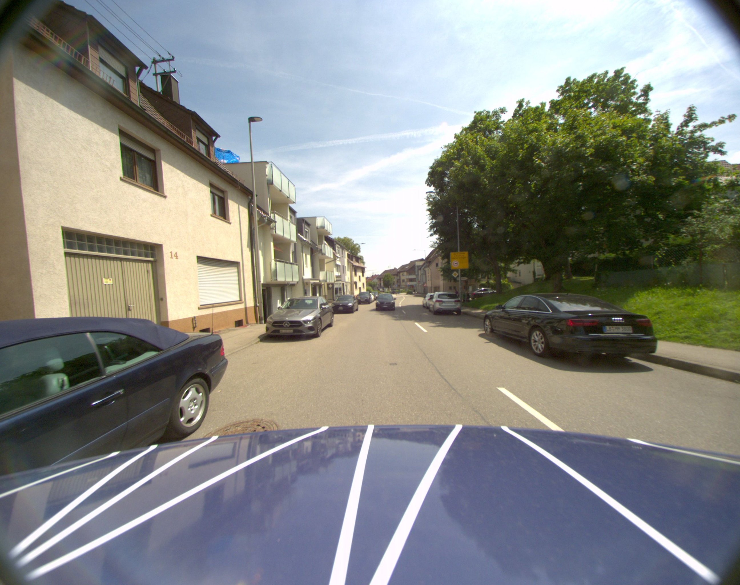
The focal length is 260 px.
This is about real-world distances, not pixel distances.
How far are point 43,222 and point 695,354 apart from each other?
14029mm

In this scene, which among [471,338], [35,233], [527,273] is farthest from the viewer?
[527,273]

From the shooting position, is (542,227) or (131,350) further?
(542,227)

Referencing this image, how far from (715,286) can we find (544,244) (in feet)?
29.9

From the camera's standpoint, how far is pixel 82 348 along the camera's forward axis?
6.98ft

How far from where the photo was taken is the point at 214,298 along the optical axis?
10513mm

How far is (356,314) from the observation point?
20.3 meters

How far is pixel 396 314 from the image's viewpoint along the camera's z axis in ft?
64.4

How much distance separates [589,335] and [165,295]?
1092cm

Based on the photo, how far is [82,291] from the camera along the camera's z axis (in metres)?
5.96

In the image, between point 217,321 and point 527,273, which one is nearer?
point 217,321

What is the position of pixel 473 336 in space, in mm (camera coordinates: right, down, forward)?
(3865, 1567, 9814)

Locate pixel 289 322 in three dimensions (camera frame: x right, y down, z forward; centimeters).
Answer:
(-265, 87, 837)

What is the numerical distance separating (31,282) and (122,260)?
2361 millimetres

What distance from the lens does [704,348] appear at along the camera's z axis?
585 cm

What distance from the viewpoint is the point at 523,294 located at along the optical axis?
23.0m

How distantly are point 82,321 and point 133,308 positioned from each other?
124 cm

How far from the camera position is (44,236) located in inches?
201

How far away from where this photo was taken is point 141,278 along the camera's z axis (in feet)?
24.4

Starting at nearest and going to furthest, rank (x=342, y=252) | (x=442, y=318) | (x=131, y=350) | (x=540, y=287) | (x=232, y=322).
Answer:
(x=131, y=350) → (x=232, y=322) → (x=442, y=318) → (x=540, y=287) → (x=342, y=252)

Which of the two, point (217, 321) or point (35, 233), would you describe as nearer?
point (35, 233)

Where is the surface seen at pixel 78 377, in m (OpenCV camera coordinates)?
(-2.25, 0.63, 2.00)

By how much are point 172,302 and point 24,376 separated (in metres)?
7.52
